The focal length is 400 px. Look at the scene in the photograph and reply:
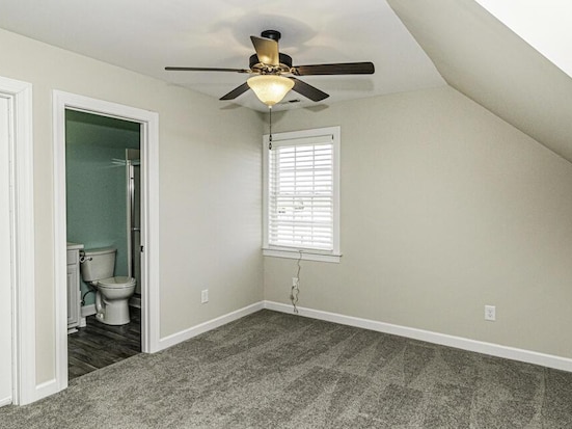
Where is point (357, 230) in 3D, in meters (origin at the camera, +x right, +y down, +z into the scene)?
(0.76, 0.17, 4.23)

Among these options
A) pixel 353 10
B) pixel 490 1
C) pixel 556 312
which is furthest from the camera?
pixel 556 312

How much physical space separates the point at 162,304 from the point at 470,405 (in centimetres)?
256

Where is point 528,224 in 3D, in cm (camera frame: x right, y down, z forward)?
(203, 9, 337)

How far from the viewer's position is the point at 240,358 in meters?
3.37

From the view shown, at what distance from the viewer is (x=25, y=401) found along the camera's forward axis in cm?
257

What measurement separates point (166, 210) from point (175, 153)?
54 cm

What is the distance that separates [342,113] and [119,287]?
9.92ft

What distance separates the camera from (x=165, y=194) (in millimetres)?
3578

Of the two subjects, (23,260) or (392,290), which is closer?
(23,260)

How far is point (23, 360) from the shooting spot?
2.58m

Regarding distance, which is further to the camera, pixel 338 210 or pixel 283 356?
pixel 338 210

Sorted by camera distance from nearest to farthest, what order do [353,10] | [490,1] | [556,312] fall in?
[490,1] < [353,10] < [556,312]

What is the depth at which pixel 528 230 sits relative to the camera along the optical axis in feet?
11.1

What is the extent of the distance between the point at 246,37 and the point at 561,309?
3222mm

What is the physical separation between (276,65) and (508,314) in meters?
2.88

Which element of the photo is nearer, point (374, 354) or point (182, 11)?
point (182, 11)

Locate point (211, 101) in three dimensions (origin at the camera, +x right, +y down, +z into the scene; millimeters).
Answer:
(-769, -1162, 4050)

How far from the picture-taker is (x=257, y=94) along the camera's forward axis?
2434 mm

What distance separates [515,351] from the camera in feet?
11.3

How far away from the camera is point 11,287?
102 inches

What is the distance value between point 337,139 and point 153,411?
308 centimetres

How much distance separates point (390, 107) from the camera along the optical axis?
13.1 ft
